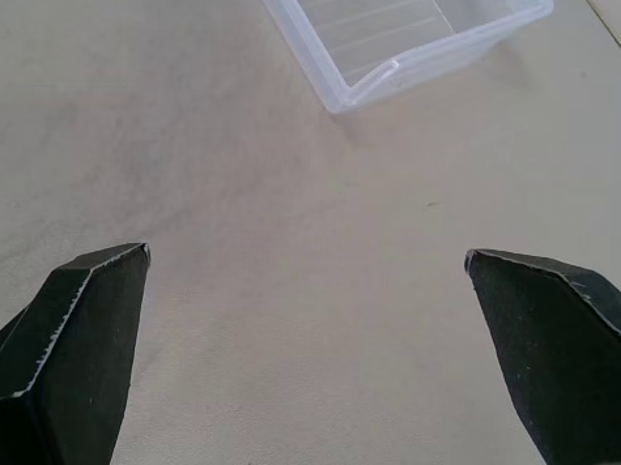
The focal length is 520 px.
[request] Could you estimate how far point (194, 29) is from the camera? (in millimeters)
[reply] 233 mm
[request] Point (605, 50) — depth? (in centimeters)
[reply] 33.8 cm
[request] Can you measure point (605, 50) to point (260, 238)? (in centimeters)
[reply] 27.1 cm
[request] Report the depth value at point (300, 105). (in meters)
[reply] 0.242 m
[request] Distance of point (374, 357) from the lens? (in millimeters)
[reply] 212 mm
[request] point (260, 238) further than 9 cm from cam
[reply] Yes
